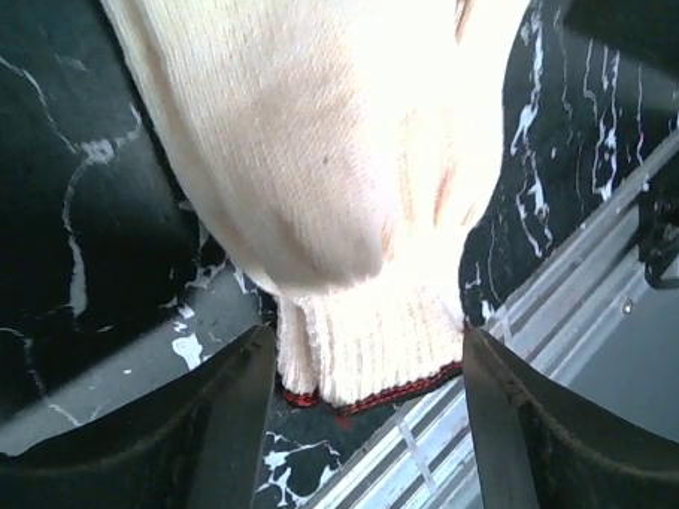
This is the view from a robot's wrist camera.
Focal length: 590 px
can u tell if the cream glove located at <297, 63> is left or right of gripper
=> Left.
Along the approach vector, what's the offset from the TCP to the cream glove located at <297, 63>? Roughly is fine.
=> Approx. 0.04 m.
